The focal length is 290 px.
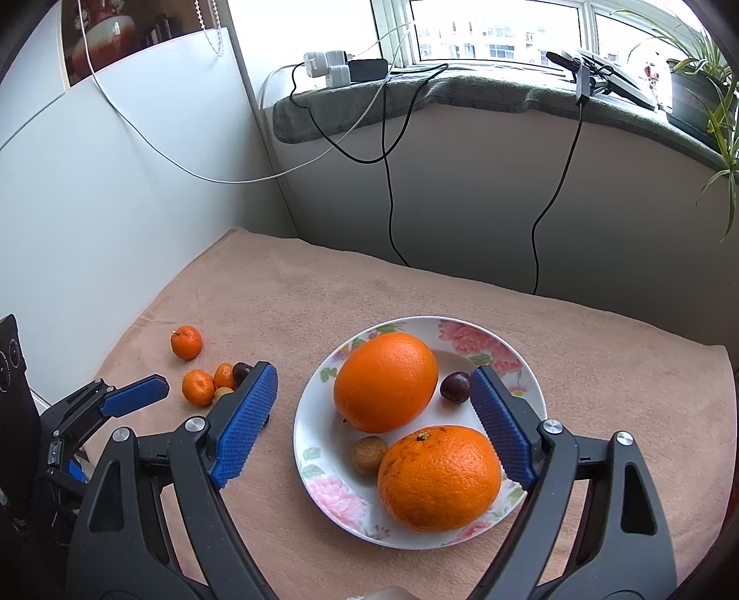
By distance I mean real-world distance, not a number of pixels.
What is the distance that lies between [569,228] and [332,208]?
0.399 metres

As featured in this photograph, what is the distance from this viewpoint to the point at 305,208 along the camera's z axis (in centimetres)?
55.3

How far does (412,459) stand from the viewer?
0.418ft

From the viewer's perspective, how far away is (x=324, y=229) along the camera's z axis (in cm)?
57.0

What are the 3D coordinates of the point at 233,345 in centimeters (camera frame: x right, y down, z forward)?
(-15.3, 5.9, 28.8)

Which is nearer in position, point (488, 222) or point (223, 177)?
point (488, 222)

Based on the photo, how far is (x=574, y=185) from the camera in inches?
10.44

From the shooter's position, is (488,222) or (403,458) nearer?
(403,458)

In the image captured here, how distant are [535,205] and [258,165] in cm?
48.6

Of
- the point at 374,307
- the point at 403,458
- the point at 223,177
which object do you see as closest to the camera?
the point at 403,458

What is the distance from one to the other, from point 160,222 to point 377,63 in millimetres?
426

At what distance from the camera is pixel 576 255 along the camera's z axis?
0.321 metres

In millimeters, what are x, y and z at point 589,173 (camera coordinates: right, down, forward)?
(261, -142, 243)

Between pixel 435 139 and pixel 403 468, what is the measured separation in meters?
0.356

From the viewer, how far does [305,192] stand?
520 mm

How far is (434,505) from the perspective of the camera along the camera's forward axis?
10.5 cm

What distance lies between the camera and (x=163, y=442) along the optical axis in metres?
0.060

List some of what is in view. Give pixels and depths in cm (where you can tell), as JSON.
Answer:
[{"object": "flowered plate", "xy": [304, 415], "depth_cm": 19.1}, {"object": "white wall", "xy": [93, 184]}, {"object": "dark cherry", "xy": [455, 387], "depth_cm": 19.4}, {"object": "small brown fruit", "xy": [369, 454], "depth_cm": 16.5}]
